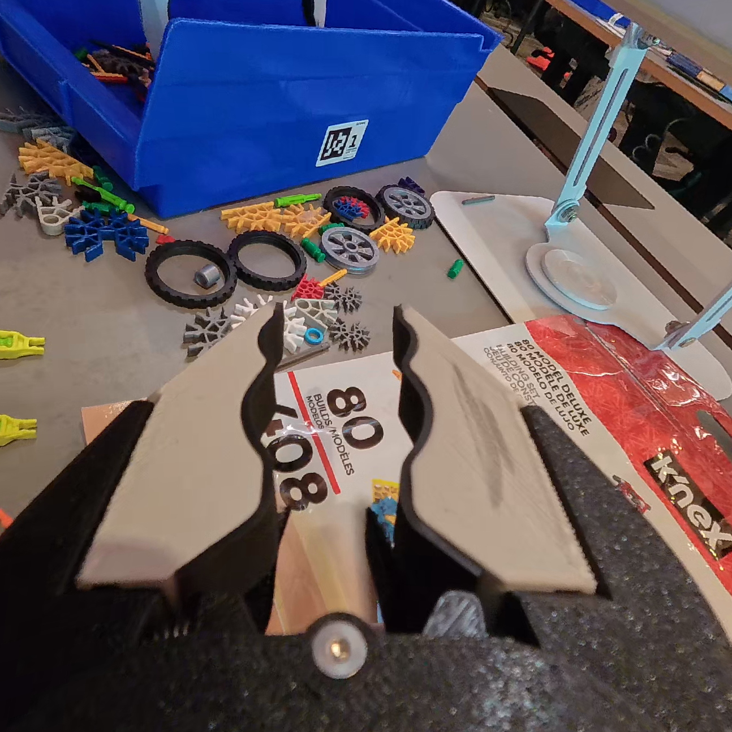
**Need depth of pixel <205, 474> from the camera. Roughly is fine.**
3 inches.

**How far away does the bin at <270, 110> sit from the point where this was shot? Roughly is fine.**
9 inches.

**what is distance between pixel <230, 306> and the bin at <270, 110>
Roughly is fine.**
4 inches.

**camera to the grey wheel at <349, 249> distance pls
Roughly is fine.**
11 inches.

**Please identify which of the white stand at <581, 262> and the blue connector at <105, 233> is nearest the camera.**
The blue connector.

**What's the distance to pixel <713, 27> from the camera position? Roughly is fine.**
9 inches.

